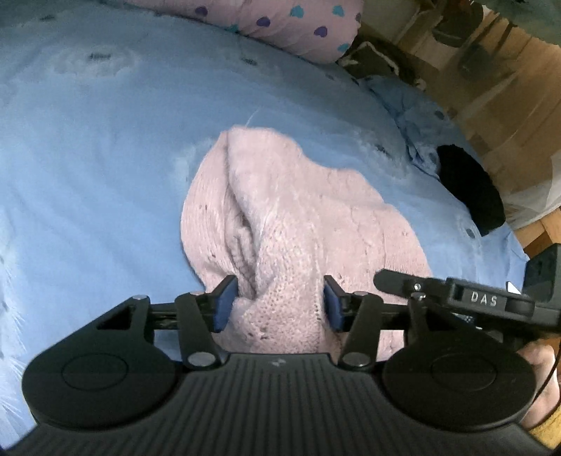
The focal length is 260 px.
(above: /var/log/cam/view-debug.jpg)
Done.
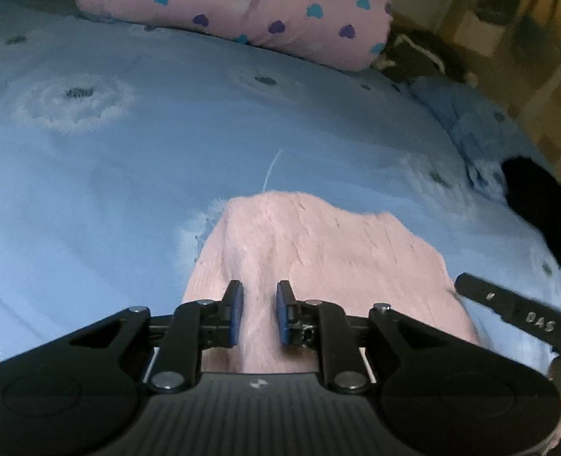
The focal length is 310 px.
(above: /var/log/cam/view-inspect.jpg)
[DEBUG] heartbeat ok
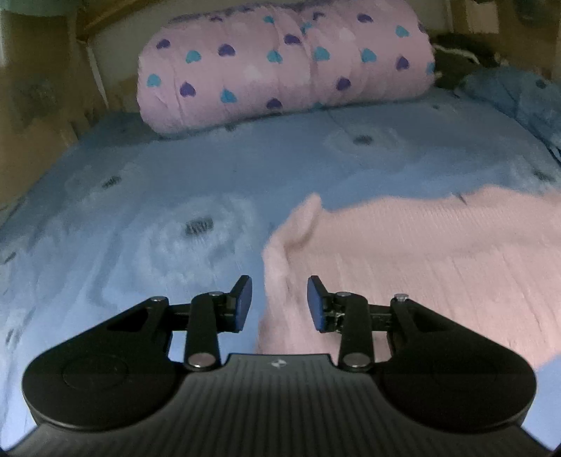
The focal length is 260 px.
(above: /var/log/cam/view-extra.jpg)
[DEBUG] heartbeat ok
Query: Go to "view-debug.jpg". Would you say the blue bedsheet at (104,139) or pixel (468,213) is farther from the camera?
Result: pixel (468,213)
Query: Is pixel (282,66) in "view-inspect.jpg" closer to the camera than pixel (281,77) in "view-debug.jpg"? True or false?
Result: false
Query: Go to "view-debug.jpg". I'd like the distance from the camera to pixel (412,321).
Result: 0.078 metres
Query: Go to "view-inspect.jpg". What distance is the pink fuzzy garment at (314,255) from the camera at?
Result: 0.216 metres
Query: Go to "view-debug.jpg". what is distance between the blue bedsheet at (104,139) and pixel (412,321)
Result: 0.290 metres
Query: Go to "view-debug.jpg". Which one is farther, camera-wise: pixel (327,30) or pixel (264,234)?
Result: pixel (327,30)
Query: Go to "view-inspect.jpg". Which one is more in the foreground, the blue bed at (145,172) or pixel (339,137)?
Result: the blue bed at (145,172)
